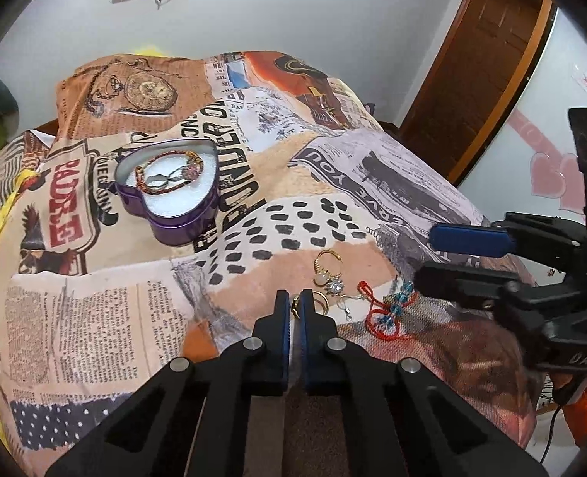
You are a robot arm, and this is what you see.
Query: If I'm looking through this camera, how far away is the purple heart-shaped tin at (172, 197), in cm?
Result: 16.8 cm.
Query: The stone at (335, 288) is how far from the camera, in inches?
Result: 5.3 in.
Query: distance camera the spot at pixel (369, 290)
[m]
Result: 0.135 m.
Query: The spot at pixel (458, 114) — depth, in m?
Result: 1.332 m.
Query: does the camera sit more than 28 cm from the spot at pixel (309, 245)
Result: Nope.
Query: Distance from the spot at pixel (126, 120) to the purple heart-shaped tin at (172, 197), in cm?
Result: 31.6 cm.
